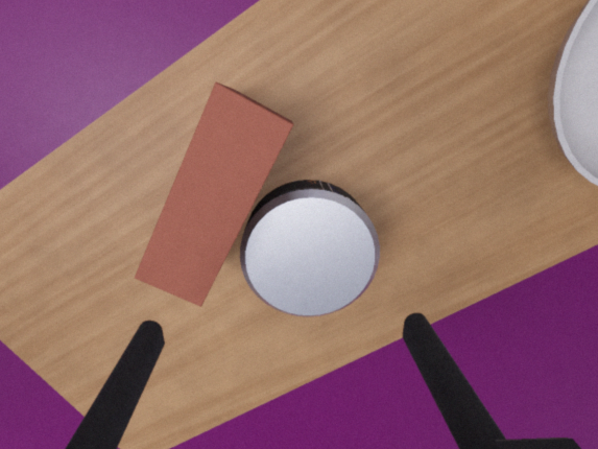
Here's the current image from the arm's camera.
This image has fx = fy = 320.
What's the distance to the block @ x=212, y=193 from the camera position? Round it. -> about 16 centimetres
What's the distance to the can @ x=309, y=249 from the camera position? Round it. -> about 19 centimetres
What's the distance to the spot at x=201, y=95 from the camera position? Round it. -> about 19 centimetres
